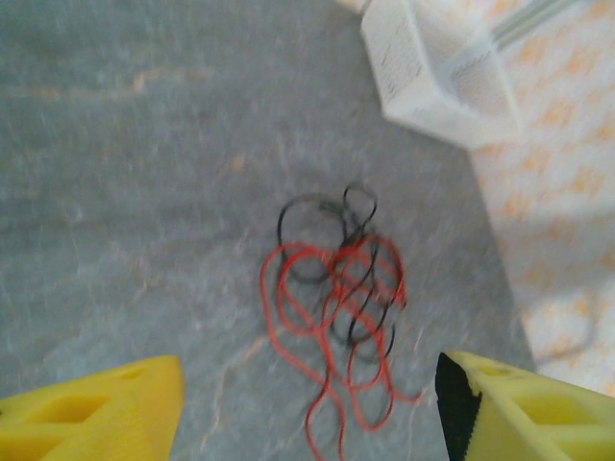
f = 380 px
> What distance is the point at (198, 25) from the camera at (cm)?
Around 40.5cm.
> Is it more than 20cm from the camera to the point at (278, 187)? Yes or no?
Yes
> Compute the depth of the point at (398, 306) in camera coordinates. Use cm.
Looks like 47.1cm.
